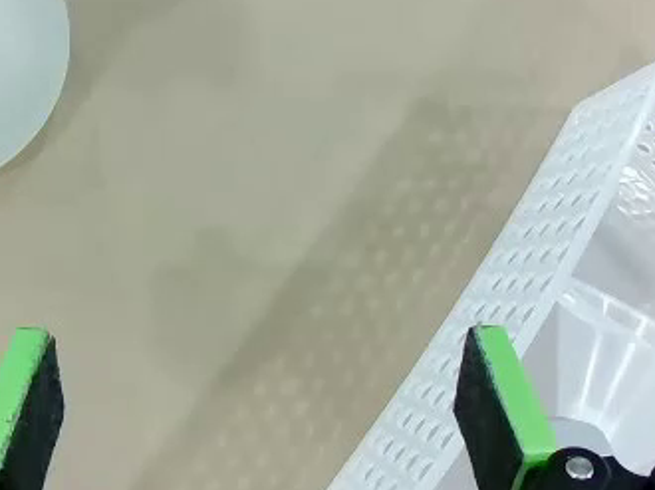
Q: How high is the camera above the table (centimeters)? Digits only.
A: 26.5
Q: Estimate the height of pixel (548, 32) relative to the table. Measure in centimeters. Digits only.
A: 0.0
